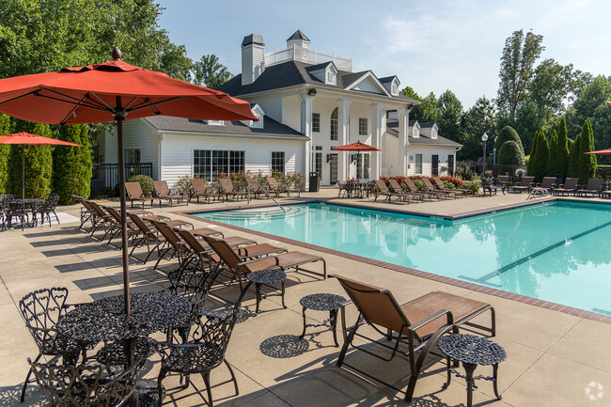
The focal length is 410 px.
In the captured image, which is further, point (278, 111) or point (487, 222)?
point (278, 111)

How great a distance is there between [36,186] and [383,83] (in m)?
20.5

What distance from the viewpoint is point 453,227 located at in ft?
40.8

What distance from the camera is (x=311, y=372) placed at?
3463 millimetres

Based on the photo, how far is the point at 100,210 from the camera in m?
8.61

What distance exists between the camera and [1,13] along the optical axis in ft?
51.5

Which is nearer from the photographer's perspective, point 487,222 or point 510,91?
point 487,222

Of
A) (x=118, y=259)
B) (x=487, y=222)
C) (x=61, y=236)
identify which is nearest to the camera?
(x=118, y=259)

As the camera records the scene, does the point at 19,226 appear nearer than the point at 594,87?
Yes

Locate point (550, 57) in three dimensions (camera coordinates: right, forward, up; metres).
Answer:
(27.74, 46.41, 16.50)

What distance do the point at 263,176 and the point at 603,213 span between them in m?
14.5

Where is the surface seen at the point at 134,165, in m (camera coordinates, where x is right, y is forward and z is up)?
(-7.52, 18.05, 1.66)

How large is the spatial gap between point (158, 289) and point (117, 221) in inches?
132

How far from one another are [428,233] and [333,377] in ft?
28.9

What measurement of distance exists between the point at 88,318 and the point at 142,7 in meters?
25.7

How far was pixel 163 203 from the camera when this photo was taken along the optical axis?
1642 centimetres

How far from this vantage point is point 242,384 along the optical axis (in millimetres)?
3252

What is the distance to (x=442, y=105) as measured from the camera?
172 feet

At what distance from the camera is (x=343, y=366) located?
140 inches

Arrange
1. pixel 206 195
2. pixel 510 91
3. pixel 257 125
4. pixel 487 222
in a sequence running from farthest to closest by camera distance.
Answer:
pixel 510 91, pixel 257 125, pixel 206 195, pixel 487 222

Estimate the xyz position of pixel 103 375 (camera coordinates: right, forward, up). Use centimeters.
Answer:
(-155, 315, -132)

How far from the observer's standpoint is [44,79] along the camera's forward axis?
2725mm

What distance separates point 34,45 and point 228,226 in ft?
37.2
